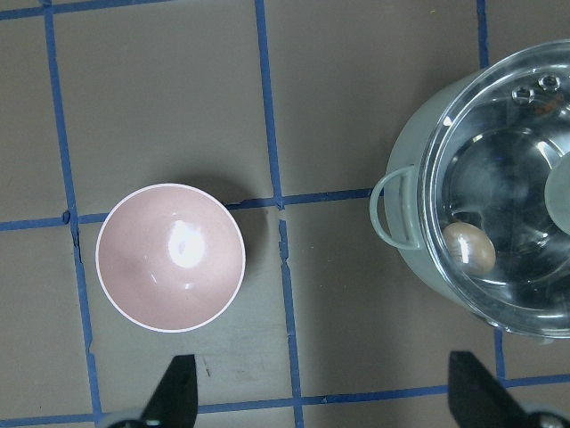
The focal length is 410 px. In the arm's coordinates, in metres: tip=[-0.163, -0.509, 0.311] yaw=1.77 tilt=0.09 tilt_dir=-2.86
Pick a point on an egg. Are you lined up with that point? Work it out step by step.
Egg: pixel (469, 245)
Spot straight below the gripper: (302, 260)
Gap right in the picture ≈ 0.157 m
Gap up in the picture ≈ 0.022 m
Picture right, in the arm's axes = (cos(yaw), sin(yaw)) = (cos(1.77), sin(1.77)) = (-0.198, 0.980)
Picture up, in the arm's axes = (-sin(yaw), cos(yaw)) = (-0.980, -0.198)
Move = gap right × picture right + gap up × picture up = 0.157 × (-0.198, 0.980) + 0.022 × (-0.980, -0.198) = (-0.053, 0.150) m
Goal = tip + move = (-0.163, -0.509) + (-0.053, 0.150) = (-0.216, -0.359) m
Length of the move = √((-0.053)² + 0.150²) = 0.159 m
Lined up (within 0.02 m)? 0.159 ≥ 0.02, so no
